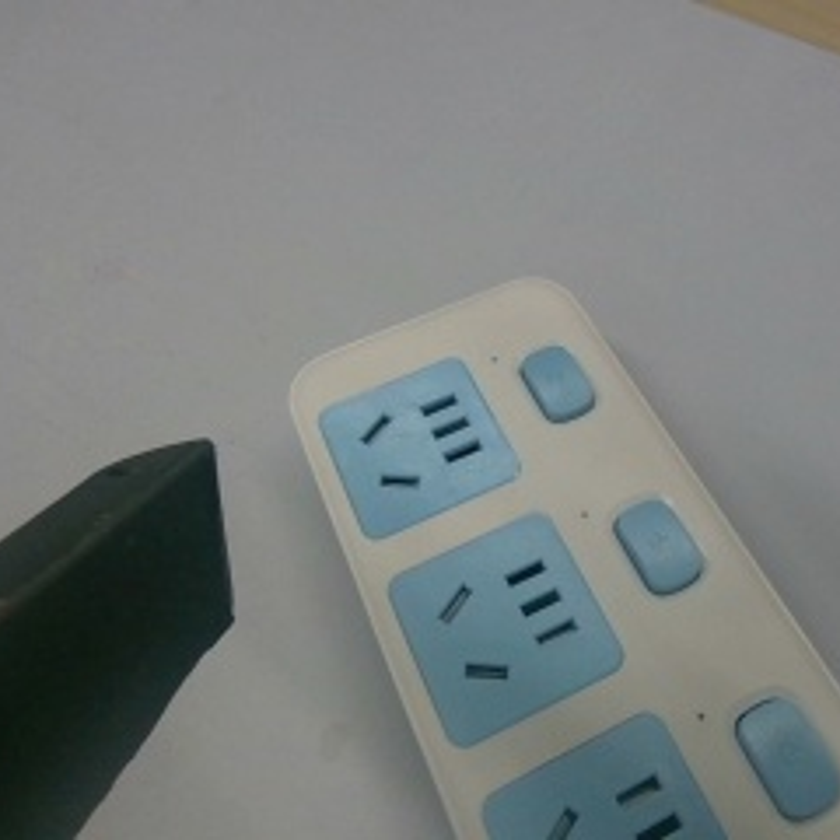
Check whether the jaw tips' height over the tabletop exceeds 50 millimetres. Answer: Yep
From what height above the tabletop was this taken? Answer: About 166 millimetres
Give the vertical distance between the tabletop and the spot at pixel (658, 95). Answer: About 0 millimetres
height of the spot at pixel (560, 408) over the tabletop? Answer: About 30 millimetres
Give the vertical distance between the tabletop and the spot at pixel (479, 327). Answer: About 29 millimetres
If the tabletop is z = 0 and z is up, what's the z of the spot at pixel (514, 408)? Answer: About 29 millimetres
